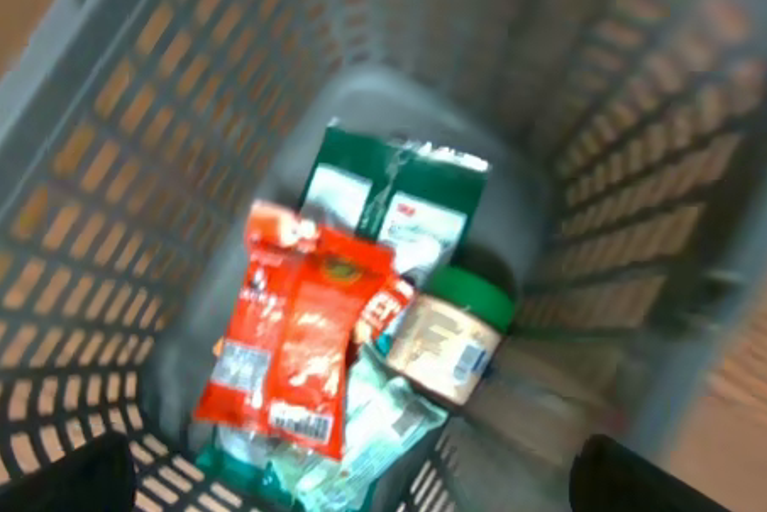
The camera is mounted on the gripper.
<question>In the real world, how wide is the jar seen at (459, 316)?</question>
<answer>6.6 centimeters</answer>
